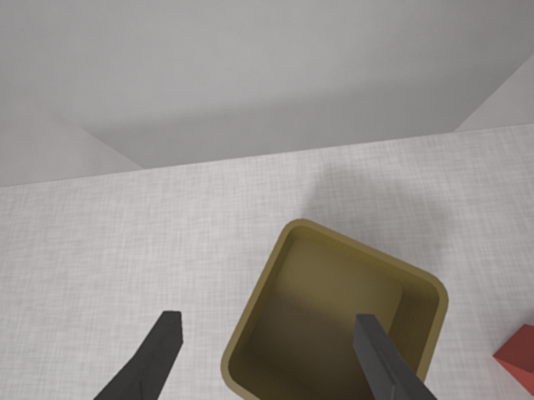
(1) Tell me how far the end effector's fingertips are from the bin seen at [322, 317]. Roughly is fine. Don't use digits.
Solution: sixteen centimetres
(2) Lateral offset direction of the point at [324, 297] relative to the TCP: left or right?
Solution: right
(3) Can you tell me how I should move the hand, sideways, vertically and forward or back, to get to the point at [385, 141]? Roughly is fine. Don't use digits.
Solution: right fourteen centimetres, up nine centimetres and forward twenty centimetres
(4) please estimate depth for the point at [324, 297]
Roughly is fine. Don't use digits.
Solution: twenty-five centimetres
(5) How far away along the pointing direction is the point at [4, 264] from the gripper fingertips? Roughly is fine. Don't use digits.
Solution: twenty centimetres
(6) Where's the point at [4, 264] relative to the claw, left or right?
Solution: left
